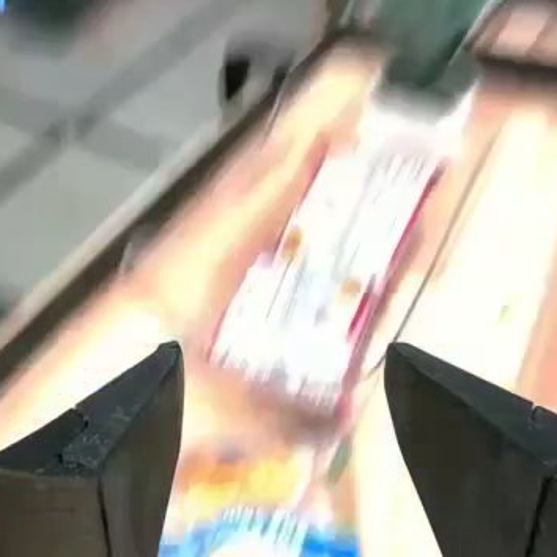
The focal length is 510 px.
* **TCP lateral offset to the blurred whitish-red wrapper at x=337, y=274:** right by 7.3 centimeters
* **gripper approach distance the blurred whitish-red wrapper at x=337, y=274:** 31.6 centimeters
